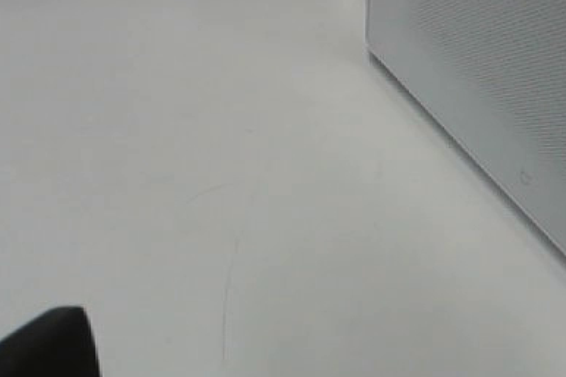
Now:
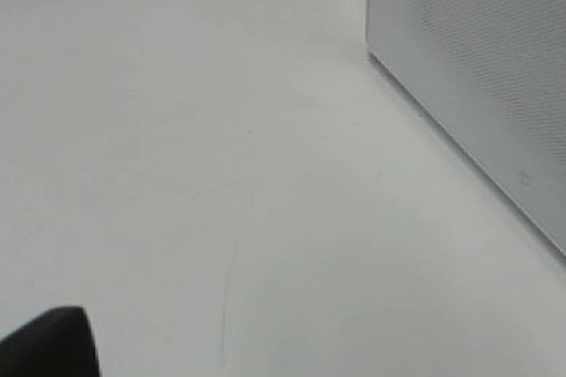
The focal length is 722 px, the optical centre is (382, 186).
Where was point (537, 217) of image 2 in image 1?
[537, 217]
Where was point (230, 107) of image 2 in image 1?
[231, 107]
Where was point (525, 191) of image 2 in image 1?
[526, 191]
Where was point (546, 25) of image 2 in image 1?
[547, 25]
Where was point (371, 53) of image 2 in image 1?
[372, 53]
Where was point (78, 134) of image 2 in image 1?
[78, 133]
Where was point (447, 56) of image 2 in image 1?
[448, 56]
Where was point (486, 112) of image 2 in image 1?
[486, 112]
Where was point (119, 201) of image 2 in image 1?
[119, 200]
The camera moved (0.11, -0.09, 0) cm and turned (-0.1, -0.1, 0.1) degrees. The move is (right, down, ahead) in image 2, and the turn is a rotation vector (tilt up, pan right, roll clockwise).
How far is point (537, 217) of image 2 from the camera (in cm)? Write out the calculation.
Same point in image 1: (537, 217)
Lens distortion: small
Without the rotation = (537, 217) rotated by (0.1, 0.1, -0.1) degrees = (538, 215)
Shift in y = 215 - 217 = -2 px, too small to triangulate
Depth by eye: about 44.3 cm
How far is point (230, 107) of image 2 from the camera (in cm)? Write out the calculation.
Same point in image 1: (231, 107)
Lens distortion: small
Without the rotation = (231, 107) rotated by (0.1, 0.1, -0.1) degrees = (232, 106)
Shift in x = 232 - 230 = 2 px, too small to triangulate
Depth by eye: about 50.9 cm
